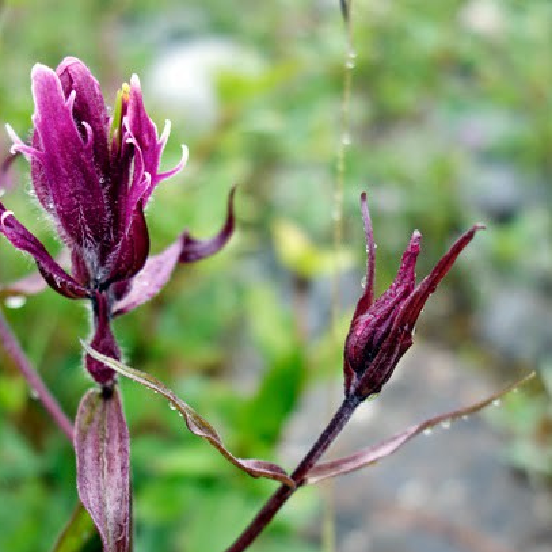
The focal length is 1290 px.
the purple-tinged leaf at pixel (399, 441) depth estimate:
6.9 inches.
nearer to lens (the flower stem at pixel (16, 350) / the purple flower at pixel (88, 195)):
The purple flower.
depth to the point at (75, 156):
6.2 inches.
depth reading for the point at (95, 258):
6.5 inches.
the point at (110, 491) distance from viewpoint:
6.3 inches.
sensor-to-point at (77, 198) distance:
6.3 inches.
